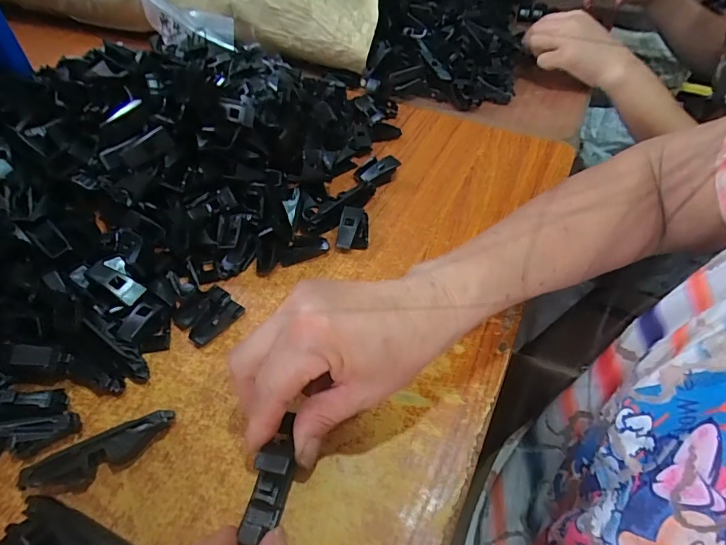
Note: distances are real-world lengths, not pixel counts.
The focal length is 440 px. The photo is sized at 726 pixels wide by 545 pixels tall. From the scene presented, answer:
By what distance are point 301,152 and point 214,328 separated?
19.3 cm

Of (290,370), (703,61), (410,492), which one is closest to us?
(290,370)

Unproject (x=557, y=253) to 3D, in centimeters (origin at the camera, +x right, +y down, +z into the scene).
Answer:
(12.7, -1.2, 28.8)

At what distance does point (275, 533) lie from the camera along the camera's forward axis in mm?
225

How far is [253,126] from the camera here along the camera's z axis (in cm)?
40.2

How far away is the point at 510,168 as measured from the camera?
1.506ft

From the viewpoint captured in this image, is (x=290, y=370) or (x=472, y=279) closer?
(x=290, y=370)

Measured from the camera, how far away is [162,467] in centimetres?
26.0

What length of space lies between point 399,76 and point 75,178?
1.195 feet

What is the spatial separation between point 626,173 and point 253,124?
0.30m

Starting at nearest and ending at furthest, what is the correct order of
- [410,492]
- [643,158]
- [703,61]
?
[410,492] → [643,158] → [703,61]

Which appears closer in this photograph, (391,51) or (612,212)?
(612,212)

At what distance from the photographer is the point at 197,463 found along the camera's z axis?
262mm

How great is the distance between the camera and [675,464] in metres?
0.19

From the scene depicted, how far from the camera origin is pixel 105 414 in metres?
0.28

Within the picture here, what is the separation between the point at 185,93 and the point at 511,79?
0.41 metres

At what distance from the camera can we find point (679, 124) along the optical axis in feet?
1.78

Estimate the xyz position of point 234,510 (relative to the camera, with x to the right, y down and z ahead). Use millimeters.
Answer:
(-71, 132, 245)

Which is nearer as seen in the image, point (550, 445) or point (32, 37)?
point (550, 445)

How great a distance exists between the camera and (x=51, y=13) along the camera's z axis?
0.67 metres

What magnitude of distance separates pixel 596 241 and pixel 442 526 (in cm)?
20.5

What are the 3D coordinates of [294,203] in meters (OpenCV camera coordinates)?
(-0.059, -0.059, 0.380)
